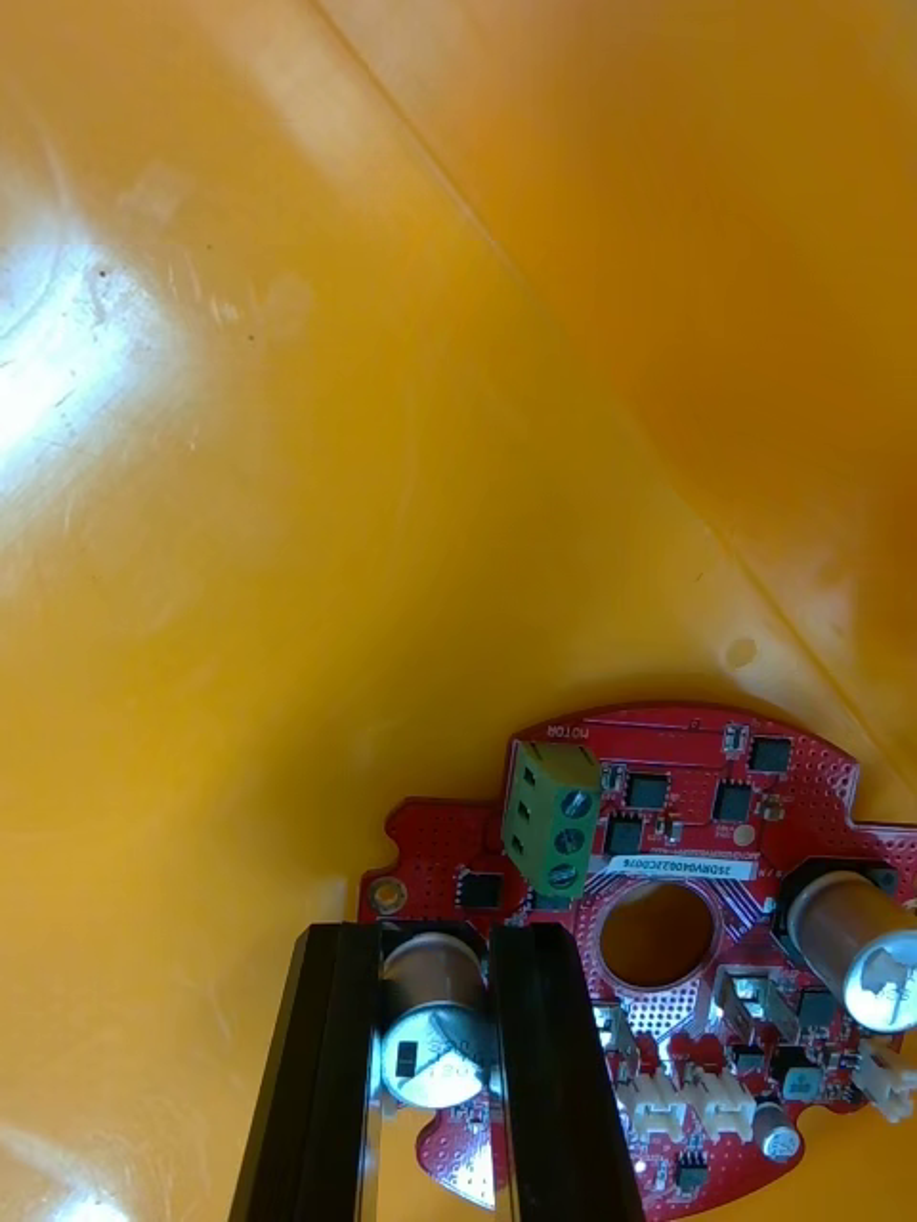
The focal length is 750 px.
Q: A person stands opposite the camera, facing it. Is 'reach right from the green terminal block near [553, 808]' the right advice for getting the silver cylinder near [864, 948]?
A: no
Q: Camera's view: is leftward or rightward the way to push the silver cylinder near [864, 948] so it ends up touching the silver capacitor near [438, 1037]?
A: leftward
